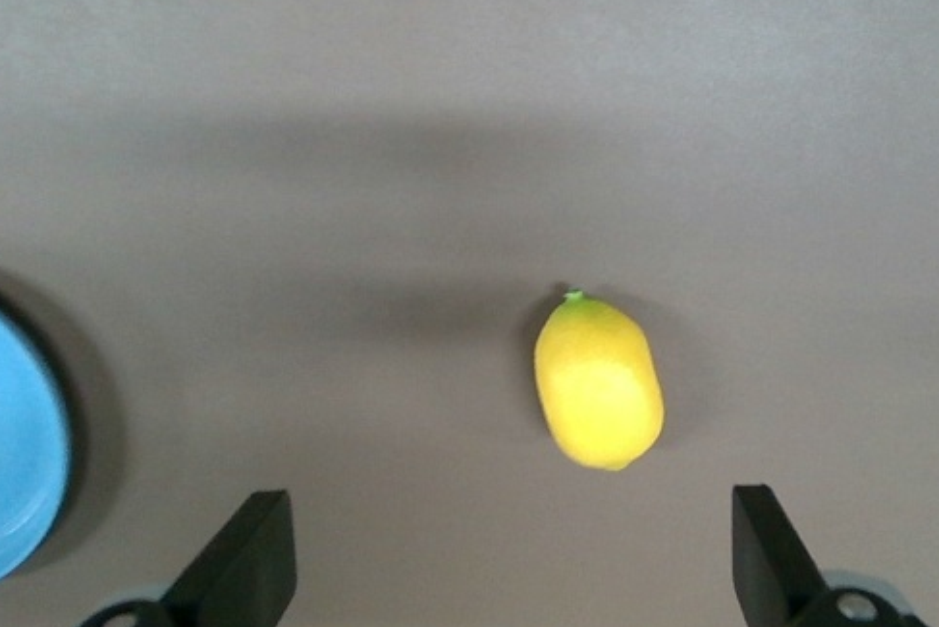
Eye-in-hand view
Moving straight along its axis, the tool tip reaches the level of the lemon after 182 mm.
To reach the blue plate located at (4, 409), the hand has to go left.
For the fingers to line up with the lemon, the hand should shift 30 mm to the right.
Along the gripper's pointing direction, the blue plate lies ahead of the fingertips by 248 mm.
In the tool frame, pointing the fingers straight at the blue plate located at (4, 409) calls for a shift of 301 mm to the left and 73 mm down.
